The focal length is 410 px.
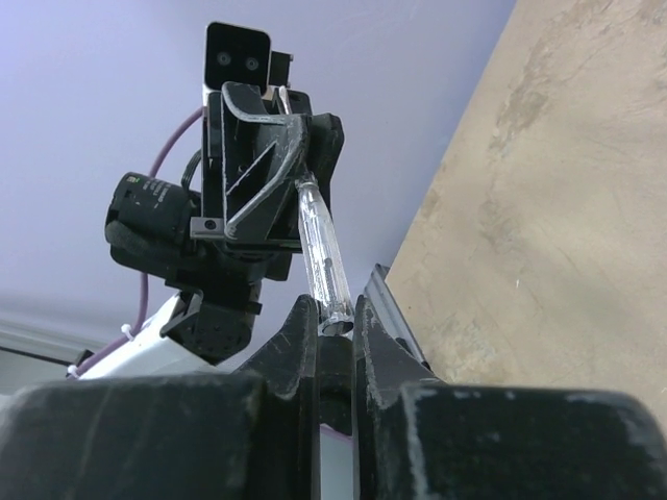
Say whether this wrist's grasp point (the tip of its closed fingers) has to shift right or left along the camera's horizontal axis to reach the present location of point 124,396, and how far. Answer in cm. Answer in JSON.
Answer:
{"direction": "left", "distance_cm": 1.7}

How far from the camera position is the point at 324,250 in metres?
0.142

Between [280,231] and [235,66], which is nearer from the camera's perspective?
[280,231]

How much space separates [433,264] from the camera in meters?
0.545

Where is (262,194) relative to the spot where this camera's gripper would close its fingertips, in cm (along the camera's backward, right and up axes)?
(-2.8, -3.3, 4.5)

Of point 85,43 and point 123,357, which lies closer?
point 123,357

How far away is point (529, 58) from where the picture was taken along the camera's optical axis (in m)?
0.476

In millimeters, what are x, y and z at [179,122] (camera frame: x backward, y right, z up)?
(-593, -236, 195)

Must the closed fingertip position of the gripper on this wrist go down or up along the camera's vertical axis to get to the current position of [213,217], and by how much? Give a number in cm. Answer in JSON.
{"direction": "up", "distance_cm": 4.0}

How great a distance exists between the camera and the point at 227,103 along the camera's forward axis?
22.7 cm

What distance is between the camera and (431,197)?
61.3cm

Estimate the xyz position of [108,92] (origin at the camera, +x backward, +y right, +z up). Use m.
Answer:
(-0.571, -0.328, 0.231)

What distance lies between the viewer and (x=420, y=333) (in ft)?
1.705

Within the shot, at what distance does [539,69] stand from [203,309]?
1.418ft

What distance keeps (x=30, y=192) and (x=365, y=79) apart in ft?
1.746

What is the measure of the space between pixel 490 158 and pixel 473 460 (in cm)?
50.8

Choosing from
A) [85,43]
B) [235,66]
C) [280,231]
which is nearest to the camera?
[280,231]

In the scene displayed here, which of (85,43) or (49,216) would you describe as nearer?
(85,43)

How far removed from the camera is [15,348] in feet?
2.284

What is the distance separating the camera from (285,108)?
234mm

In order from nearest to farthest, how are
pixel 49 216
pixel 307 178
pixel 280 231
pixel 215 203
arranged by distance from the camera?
pixel 307 178
pixel 280 231
pixel 215 203
pixel 49 216

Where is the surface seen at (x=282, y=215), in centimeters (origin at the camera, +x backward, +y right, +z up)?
(-19.5, -2.8, 2.0)

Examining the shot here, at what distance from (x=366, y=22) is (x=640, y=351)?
0.517 metres

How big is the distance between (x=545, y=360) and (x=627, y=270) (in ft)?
0.300

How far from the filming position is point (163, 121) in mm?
591

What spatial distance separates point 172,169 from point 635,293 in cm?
59.7

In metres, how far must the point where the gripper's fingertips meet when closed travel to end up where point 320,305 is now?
0.020
